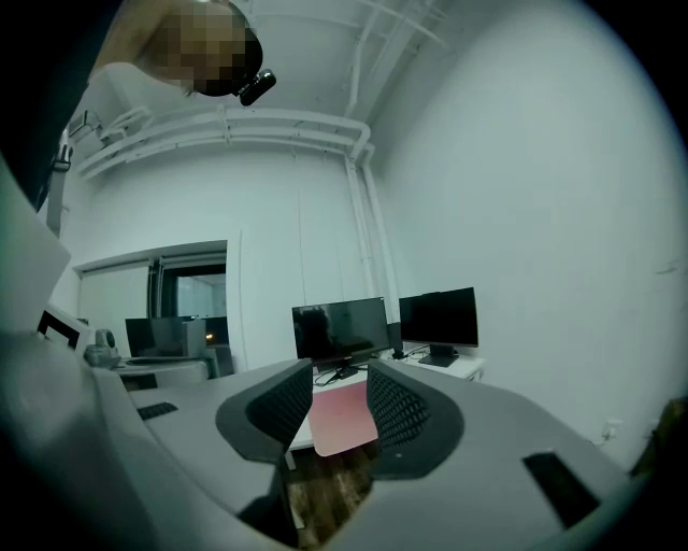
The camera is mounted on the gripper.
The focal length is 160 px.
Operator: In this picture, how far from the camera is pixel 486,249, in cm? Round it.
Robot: Around 74 cm.
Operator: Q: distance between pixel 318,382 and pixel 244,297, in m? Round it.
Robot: Around 0.73 m.
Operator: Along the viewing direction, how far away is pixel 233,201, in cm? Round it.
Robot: Around 109 cm.
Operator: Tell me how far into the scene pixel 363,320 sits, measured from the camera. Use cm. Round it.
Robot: Around 101 cm.
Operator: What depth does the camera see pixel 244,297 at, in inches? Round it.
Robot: Around 40 in.
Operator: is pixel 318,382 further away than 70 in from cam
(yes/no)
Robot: No.
